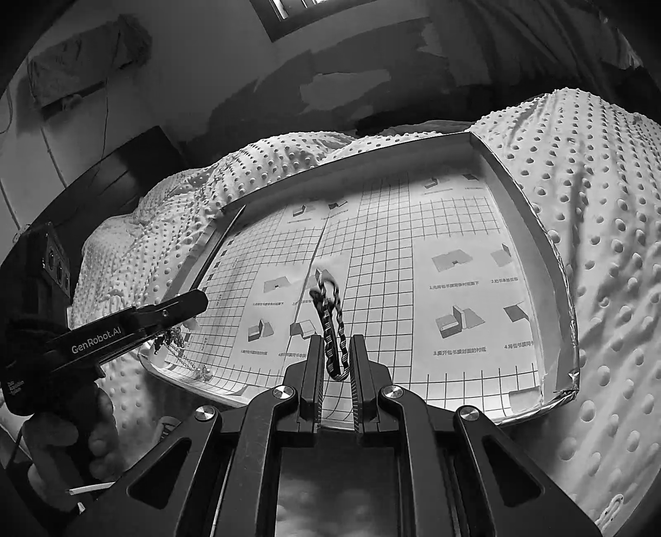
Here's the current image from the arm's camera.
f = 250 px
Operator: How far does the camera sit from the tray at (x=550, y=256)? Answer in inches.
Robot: I'd say 3.8 in.
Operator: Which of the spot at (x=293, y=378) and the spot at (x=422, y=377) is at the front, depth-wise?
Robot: The spot at (x=293, y=378) is closer to the camera.
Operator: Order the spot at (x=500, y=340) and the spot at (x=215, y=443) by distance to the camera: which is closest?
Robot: The spot at (x=215, y=443) sits closer.
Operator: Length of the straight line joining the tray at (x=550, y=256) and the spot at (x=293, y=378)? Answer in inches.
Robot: The distance is about 5.4 in.
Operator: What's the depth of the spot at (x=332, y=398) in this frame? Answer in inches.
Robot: Roughly 5.2 in from the viewpoint.
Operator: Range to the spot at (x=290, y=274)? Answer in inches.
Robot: The depth is 8.7 in.
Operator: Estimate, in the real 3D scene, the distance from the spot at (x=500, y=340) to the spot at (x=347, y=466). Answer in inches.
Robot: approx 4.1 in
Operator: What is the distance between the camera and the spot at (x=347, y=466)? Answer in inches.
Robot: 4.1 in.
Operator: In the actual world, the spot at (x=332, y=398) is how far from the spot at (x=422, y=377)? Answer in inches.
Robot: It's about 2.0 in.
